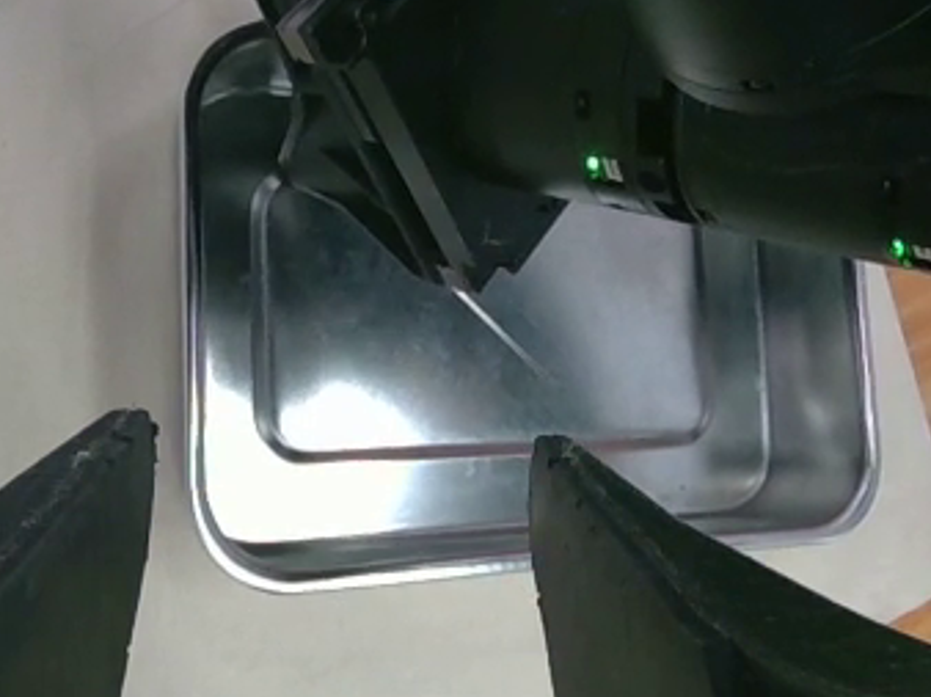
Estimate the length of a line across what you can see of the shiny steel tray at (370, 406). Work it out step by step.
Real size ≈ 23.0 cm
Edges: (188, 315), (860, 303)
Apparent size = √((860 − 188)² + (315 − 303)²) = 672 px
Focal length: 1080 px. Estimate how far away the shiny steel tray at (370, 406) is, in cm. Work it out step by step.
Distance = focal length × real size / apparent size = 1080 × 23.0 / 672 = 37.0 cm
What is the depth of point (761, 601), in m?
0.086
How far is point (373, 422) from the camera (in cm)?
34.7
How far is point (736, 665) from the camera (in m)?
0.071
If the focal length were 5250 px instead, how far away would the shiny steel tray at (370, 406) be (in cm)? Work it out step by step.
Distance = focal length × real size / apparent size = 5250 × 23.0 / 672 = 179.7 cm
